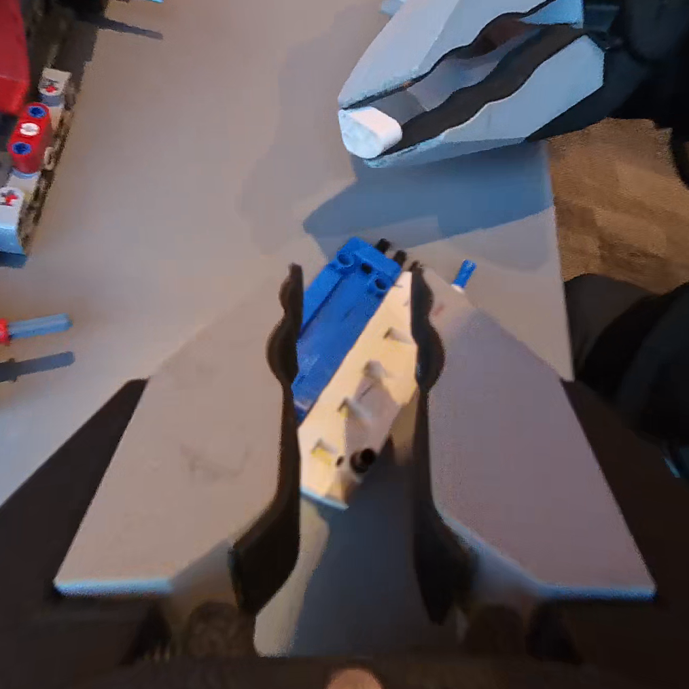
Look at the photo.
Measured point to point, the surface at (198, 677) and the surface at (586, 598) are 4.3 cm apart.
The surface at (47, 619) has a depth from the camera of 6.3 cm.
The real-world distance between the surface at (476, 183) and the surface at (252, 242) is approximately 11.1 cm.
